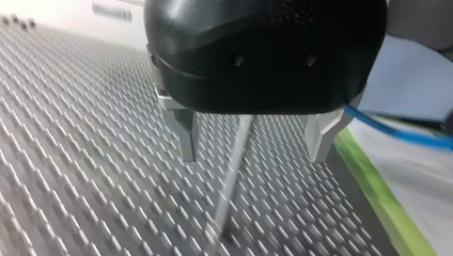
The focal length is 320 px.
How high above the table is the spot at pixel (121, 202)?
Roughly 0 mm.

